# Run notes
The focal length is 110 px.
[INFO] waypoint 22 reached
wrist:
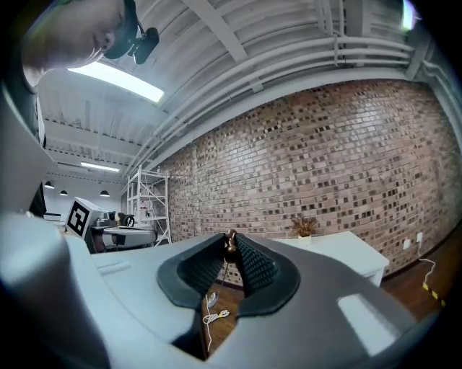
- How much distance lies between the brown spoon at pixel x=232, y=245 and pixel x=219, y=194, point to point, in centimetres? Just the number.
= 133
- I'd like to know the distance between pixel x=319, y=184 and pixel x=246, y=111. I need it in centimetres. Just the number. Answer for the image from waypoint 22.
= 127
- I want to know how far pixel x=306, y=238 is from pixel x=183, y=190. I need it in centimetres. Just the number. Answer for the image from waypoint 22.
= 186
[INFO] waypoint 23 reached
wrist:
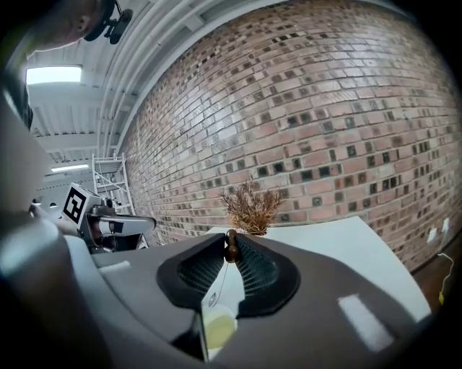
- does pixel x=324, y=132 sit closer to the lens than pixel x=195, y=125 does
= yes
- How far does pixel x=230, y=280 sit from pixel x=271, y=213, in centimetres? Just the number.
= 25
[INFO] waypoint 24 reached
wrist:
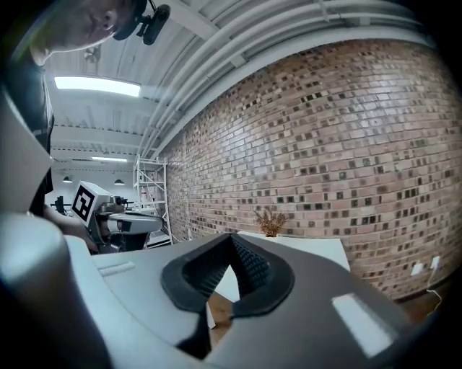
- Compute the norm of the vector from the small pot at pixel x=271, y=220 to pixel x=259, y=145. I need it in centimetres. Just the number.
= 59
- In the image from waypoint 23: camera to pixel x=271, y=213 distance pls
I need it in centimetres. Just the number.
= 35
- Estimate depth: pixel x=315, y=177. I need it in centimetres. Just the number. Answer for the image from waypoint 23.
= 39
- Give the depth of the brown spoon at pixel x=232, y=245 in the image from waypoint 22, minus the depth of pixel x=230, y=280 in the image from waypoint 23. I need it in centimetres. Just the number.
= -16
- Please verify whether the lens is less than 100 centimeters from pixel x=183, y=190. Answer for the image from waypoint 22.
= no
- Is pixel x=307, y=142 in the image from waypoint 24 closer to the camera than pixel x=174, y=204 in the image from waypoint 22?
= yes
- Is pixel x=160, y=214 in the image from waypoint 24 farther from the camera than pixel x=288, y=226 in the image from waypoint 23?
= yes
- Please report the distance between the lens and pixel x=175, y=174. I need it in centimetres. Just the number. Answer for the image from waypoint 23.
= 81
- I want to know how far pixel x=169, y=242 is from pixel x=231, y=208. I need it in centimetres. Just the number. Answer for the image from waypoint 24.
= 198
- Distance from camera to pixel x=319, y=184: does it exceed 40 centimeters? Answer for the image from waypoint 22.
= yes
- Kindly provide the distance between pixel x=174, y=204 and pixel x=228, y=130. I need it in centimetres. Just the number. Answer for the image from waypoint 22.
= 165
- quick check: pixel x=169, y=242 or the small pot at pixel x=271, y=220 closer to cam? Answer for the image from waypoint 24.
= small pot at pixel x=271, y=220
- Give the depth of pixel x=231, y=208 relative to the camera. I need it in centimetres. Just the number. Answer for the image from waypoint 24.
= 106
